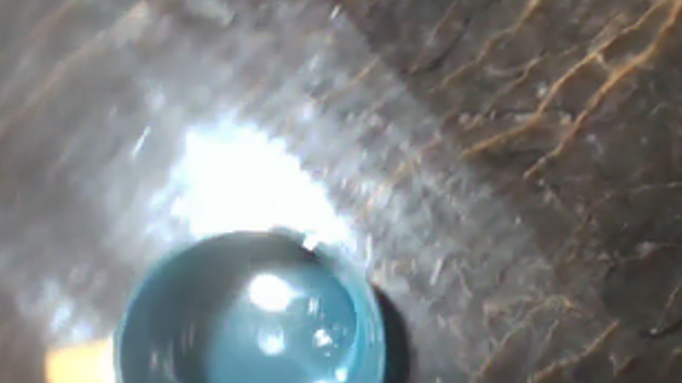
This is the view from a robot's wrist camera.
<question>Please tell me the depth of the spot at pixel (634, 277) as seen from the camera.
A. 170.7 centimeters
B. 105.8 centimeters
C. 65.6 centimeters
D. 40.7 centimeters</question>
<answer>D. 40.7 centimeters</answer>
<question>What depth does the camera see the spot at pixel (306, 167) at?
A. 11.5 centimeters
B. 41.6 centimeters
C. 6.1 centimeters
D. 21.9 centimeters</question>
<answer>B. 41.6 centimeters</answer>
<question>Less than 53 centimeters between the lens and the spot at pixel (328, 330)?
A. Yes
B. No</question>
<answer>A. Yes</answer>
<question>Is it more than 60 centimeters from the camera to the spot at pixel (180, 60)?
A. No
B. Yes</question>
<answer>A. No</answer>
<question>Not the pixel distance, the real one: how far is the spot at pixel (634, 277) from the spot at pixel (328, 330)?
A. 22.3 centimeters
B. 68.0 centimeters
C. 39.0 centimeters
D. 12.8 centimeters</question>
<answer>D. 12.8 centimeters</answer>
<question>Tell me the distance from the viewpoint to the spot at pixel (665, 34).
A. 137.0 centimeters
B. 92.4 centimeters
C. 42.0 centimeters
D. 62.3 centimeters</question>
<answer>C. 42.0 centimeters</answer>
